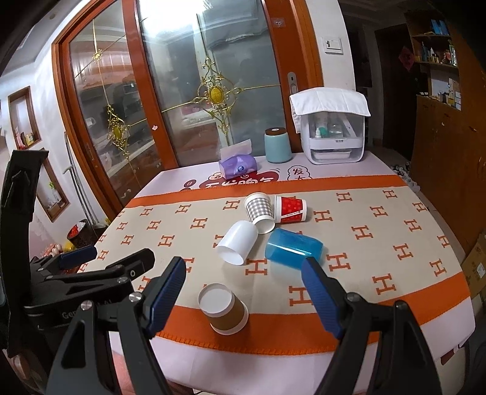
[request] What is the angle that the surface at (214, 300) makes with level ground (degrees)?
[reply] 4
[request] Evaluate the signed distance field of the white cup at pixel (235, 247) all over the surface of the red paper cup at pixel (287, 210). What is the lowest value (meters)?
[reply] 0.06
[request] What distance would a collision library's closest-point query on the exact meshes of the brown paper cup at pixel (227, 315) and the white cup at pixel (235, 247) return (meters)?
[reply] 0.10
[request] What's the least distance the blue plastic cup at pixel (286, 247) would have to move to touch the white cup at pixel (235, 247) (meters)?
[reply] 0.04
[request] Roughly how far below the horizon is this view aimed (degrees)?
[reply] 33
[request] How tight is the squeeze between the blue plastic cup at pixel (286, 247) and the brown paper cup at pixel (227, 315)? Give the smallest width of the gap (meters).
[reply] 0.11
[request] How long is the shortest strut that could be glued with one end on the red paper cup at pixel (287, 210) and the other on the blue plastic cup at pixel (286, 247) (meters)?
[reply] 0.07
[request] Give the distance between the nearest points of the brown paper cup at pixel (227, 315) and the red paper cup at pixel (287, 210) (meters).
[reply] 0.22
